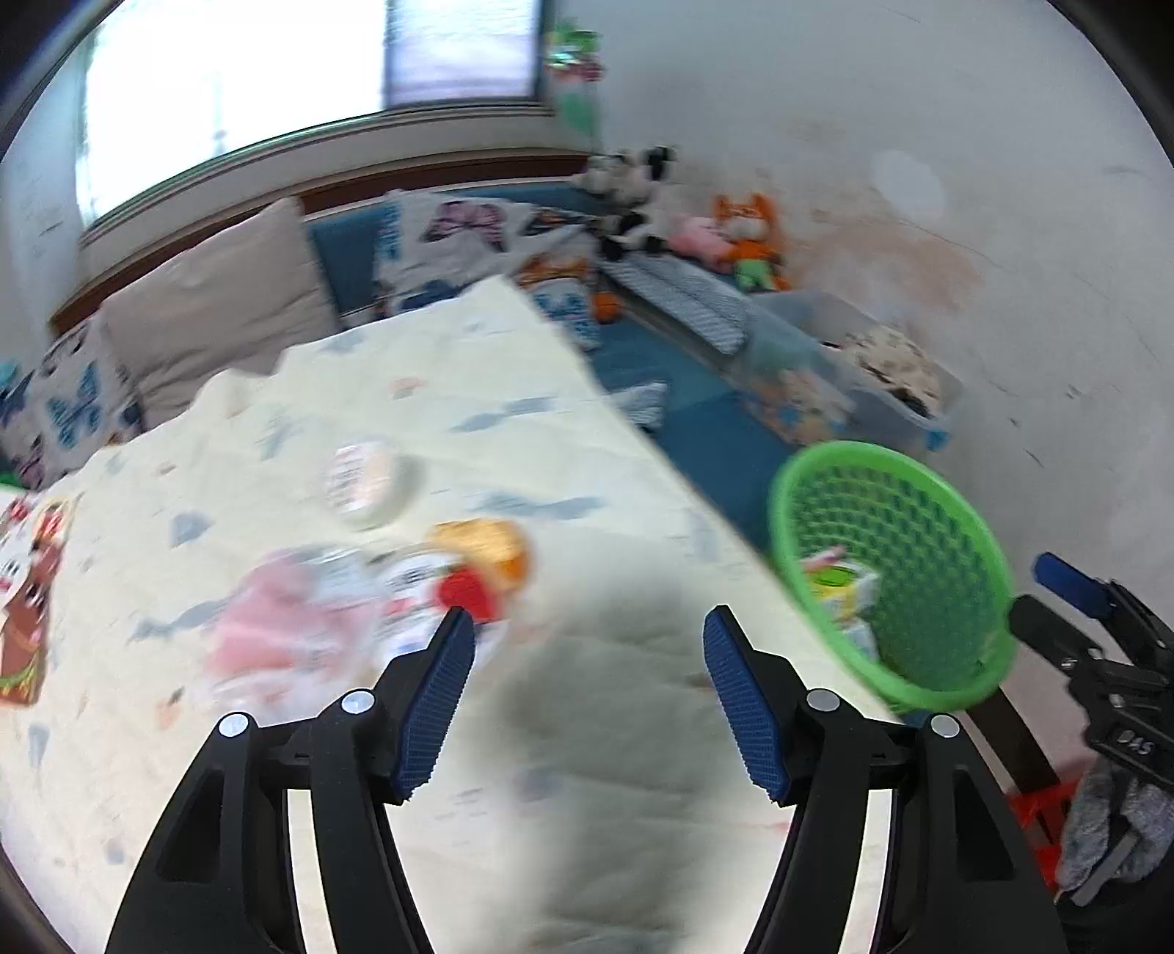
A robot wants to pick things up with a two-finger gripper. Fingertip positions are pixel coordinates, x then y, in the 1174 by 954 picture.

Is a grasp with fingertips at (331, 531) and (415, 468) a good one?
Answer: Yes

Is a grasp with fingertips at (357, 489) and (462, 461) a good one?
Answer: No

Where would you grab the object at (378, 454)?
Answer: [[319, 514], [416, 472]]

